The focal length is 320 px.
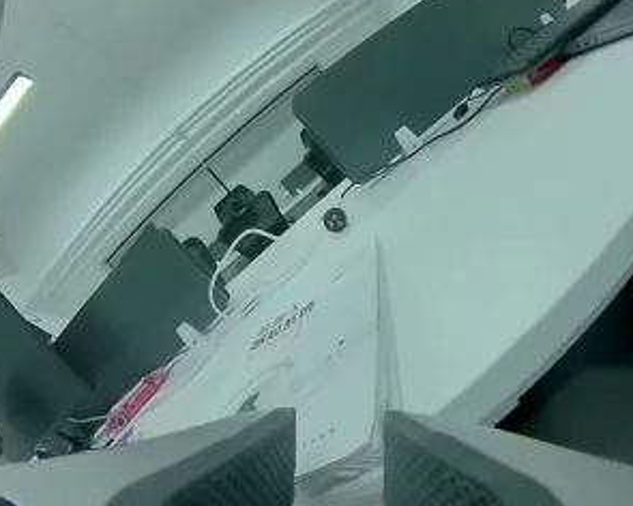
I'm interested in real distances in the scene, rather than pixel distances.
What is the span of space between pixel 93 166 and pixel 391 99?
352.0cm

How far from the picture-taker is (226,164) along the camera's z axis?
3783mm

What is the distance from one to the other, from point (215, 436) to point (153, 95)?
3722 mm

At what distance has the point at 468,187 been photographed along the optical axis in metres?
0.301

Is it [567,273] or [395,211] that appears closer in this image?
[567,273]

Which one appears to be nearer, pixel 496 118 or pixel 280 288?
pixel 496 118

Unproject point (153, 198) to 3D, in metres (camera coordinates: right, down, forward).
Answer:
(-1.913, -0.636, 3.582)

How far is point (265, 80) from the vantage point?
3.253 m

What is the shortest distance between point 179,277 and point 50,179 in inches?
140.97

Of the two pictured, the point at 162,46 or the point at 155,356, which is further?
the point at 162,46

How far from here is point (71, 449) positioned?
71.5 cm

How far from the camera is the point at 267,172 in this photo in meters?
3.836

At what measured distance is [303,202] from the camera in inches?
128.91

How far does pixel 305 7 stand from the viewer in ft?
9.721

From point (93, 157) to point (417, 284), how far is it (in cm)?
383.3

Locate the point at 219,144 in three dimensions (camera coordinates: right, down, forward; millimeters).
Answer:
(-1159, -1289, 3707)

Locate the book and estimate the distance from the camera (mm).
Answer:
(299, 324), 312 mm

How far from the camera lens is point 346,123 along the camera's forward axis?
25.65 inches
